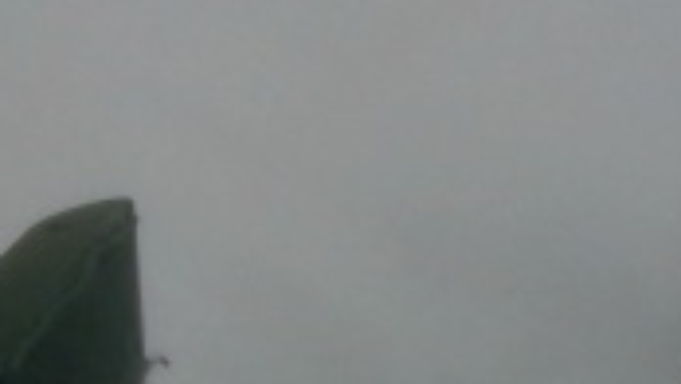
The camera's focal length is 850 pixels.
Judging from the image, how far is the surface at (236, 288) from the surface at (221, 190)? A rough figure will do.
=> about 0.03 m
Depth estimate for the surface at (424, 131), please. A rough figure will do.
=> about 0.20 m
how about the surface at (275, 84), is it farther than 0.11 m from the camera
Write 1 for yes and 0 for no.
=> 1
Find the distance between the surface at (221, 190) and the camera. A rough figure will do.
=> about 0.19 m
